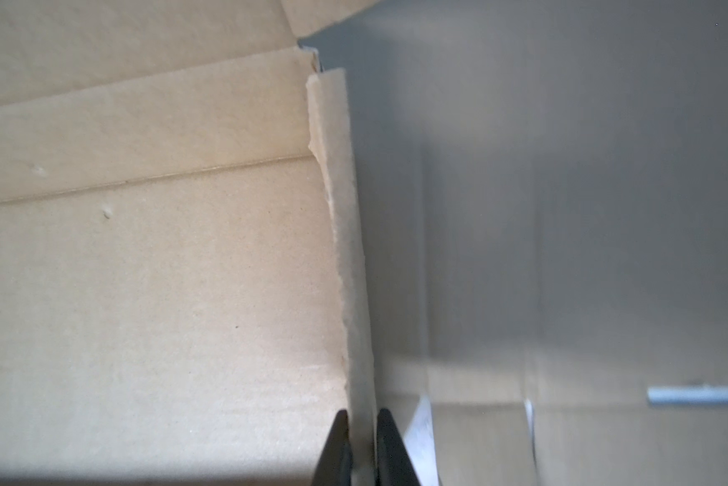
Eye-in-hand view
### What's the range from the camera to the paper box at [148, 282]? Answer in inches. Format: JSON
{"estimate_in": 5.9}

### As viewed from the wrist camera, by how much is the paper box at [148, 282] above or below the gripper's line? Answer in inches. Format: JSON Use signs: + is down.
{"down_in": -0.4}

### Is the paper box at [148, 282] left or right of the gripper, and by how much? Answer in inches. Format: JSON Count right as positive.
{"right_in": -4.4}

